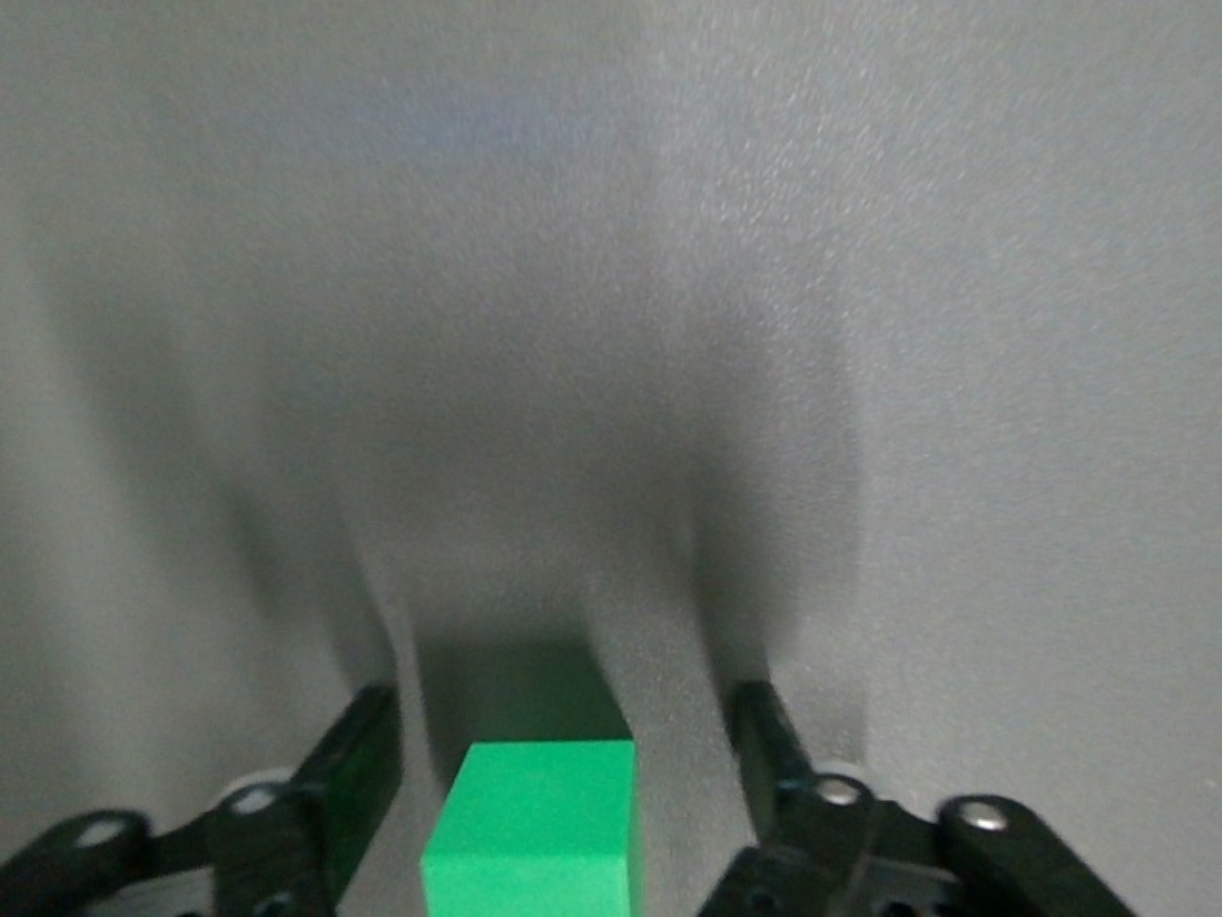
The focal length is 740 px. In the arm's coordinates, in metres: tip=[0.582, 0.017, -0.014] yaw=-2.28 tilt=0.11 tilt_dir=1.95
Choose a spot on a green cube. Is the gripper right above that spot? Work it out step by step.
Green cube: pixel (531, 828)
Where the gripper would land: (570, 746)
Error right in the picture: about -0.002 m
Error up in the picture: about 0.007 m (measured parallel to the ground, though from here the point appears below the landing spot)
Picture right, in the arm's axes = (cos(yaw), sin(yaw)) = (cos(-2.28), sin(-2.28)) = (-0.651, -0.759)
Picture up, in the arm's axes = (-sin(yaw), cos(yaw)) = (0.759, -0.651)
Move = error right * picture right + error up * picture up = -0.002 * (-0.651, -0.759) + 0.007 * (0.759, -0.651) = (0.007, -0.003) m
New position = tip + move = (0.582, 0.017) + (0.007, -0.003) = (0.589, 0.014) m
Length of the move = sqrt(0.007^2 + (-0.003)^2) = 0.008 m
Lined up (within 0.02 m)? 0.008 < 0.02, so yes
